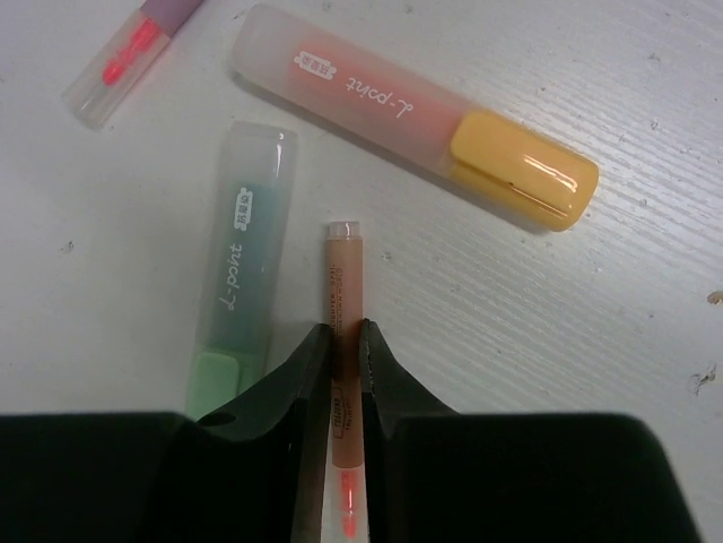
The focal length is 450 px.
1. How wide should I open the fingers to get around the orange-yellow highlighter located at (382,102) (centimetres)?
2.3
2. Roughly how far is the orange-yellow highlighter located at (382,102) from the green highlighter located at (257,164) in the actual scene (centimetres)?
4.3
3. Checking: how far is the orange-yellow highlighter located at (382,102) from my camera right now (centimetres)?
13.4
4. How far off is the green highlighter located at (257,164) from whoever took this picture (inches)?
5.5
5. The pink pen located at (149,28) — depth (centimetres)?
14.4
